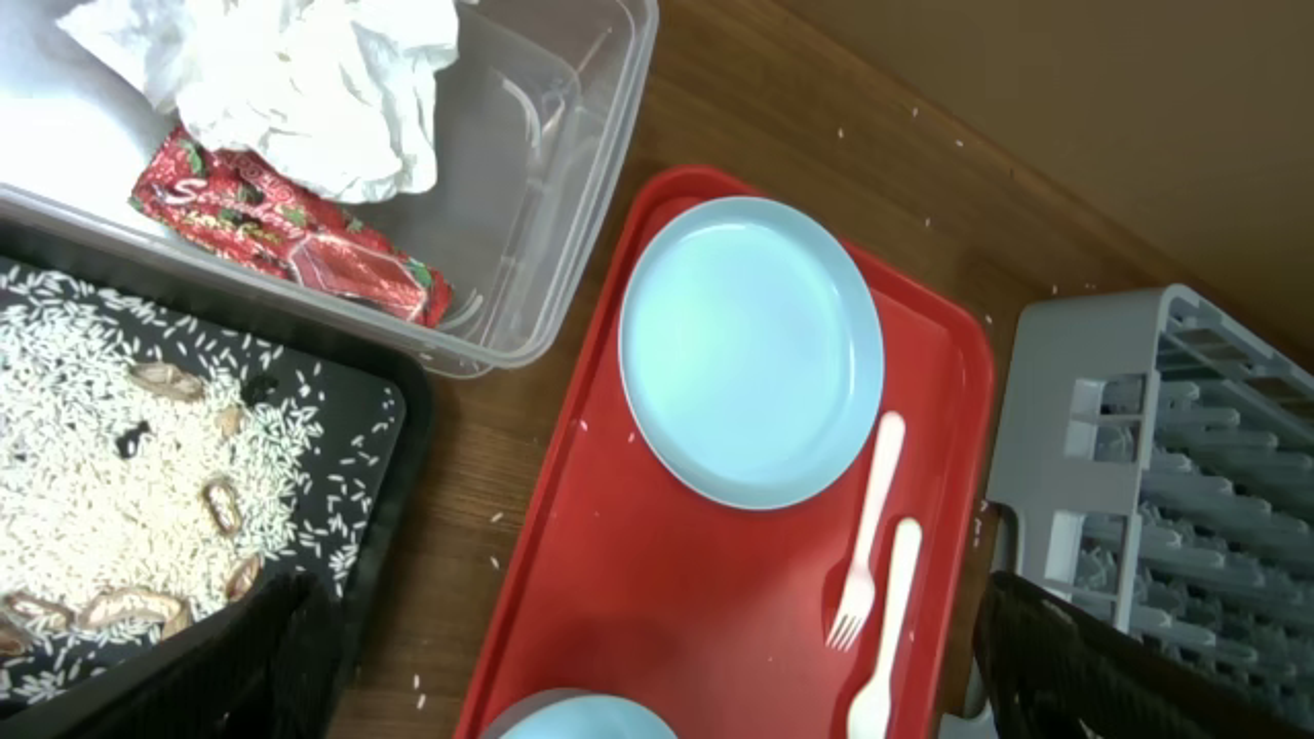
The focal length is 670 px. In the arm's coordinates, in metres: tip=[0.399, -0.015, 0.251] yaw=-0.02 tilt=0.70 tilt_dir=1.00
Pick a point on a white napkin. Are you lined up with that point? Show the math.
White napkin: at (294, 79)
Where the gripper would land if lowered vertically: (442, 497)
Gap right in the picture ≈ -0.076 m
Gap up in the picture ≈ 0.179 m
Picture right, in the arm's axes = (cos(yaw), sin(yaw)) = (cos(-0.02), sin(-0.02)) = (1.000, -0.020)
Picture up, in the arm's axes = (-sin(yaw), cos(yaw)) = (0.020, 1.000)
Move = gap right · picture right + gap up · picture up = -0.076 · (1.000, -0.020) + 0.179 · (0.020, 1.000) = (-0.072, 0.181) m
Target = tip + move = (0.399, -0.015) + (-0.072, 0.181) = (0.327, 0.166) m
Length of the move = √((-0.072)² + 0.181²) = 0.195 m
Lined up (within 0.02 m)? 0.195 ≥ 0.02, so no
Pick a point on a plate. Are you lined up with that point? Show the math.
Plate: at (750, 325)
Where the gripper would land if lowered vertically: (442, 497)
Gap right in the picture ≈ 0.176 m
Gap up in the picture ≈ 0.103 m
Picture right, in the arm's axes = (cos(yaw), sin(yaw)) = (cos(-0.02), sin(-0.02)) = (1.000, -0.020)
Picture up, in the arm's axes = (-sin(yaw), cos(yaw)) = (0.020, 1.000)
Move = gap right · picture right + gap up · picture up = 0.176 · (1.000, -0.020) + 0.103 · (0.020, 1.000) = (0.178, 0.099) m
Target = tip + move = (0.399, -0.015) + (0.178, 0.099) = (0.577, 0.084) m
Length of the move = √(0.178² + 0.099²) = 0.204 m
Lined up (within 0.02 m)? 0.204 ≥ 0.02, so no
